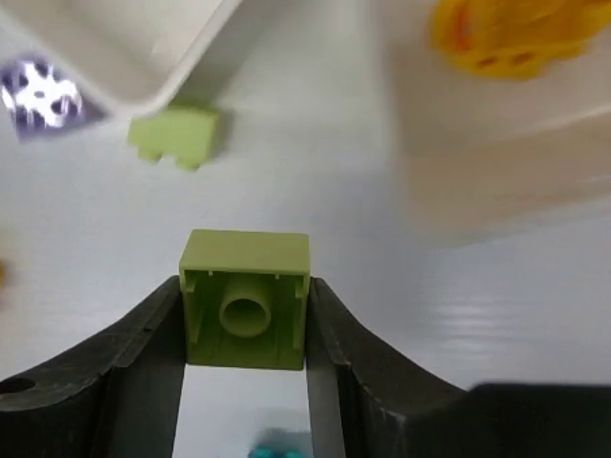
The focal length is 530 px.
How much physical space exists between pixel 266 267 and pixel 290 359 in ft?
0.098

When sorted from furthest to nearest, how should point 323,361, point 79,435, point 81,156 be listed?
point 81,156 > point 323,361 > point 79,435

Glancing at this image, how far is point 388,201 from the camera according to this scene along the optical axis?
0.235 metres

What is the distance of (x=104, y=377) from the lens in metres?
0.078

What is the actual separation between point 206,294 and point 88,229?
117 mm

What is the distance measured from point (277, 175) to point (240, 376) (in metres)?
0.100

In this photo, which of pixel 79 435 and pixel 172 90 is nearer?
pixel 79 435

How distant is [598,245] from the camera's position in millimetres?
242

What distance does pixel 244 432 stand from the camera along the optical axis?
10.48 inches

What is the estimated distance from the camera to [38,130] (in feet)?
0.699

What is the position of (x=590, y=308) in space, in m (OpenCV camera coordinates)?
(0.129, 0.036, 0.250)

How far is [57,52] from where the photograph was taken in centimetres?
16.5

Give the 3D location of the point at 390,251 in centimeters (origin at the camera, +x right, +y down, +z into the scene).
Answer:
(3.8, 1.0, 24.1)

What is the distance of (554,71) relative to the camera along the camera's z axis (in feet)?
0.718

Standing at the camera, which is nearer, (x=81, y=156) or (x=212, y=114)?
(x=212, y=114)

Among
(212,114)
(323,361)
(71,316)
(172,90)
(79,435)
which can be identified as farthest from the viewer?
(71,316)

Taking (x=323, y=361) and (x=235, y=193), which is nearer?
(x=323, y=361)

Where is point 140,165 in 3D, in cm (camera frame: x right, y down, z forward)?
(-7.3, -2.8, 22.9)

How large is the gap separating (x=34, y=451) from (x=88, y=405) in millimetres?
16

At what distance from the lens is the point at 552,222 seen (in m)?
0.239

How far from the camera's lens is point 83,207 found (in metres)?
0.234

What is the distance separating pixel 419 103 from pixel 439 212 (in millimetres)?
45

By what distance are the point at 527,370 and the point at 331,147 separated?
14.2cm
